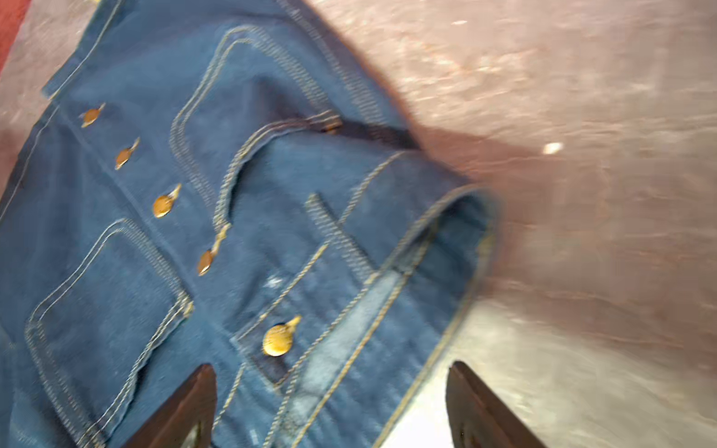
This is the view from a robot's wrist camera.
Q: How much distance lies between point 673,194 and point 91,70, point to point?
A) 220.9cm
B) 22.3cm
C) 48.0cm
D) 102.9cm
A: C
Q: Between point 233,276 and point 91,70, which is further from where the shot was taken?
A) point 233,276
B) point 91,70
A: B
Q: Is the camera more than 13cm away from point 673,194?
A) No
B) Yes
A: B
